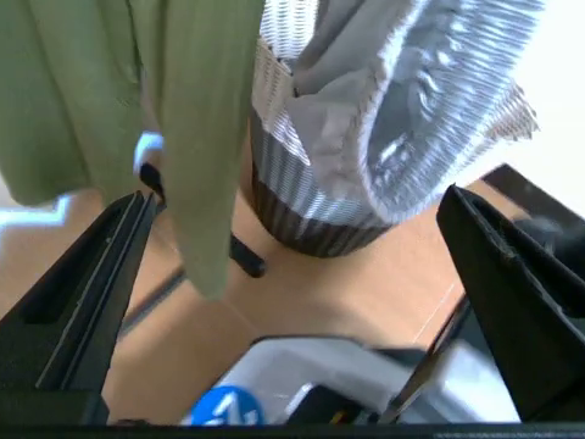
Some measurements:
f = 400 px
Operator: what depth is point column 200, row 377 at
(in meters)
Robot: 0.765
Operator: which one closer to camera, point column 6, row 233 or point column 570, row 143?
Robot: point column 6, row 233
Operator: Find the distance between point column 315, row 217 and the camera. (in meters)
Robot: 0.756
